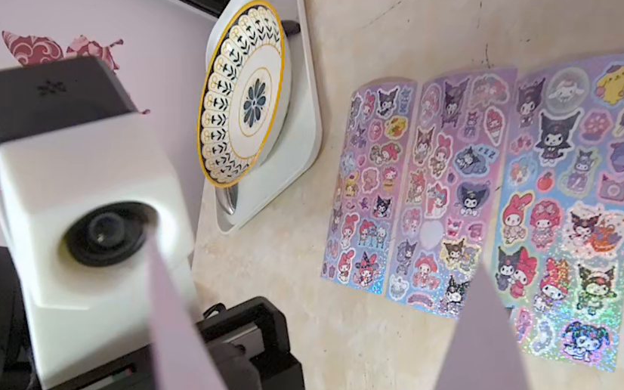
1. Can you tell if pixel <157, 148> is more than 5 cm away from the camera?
yes
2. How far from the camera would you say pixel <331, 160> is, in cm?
approximately 51 cm
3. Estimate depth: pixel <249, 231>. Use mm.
approximately 625 mm
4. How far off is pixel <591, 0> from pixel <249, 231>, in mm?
approximately 418 mm
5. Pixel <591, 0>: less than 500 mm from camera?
yes
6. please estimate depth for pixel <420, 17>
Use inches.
approximately 18 in
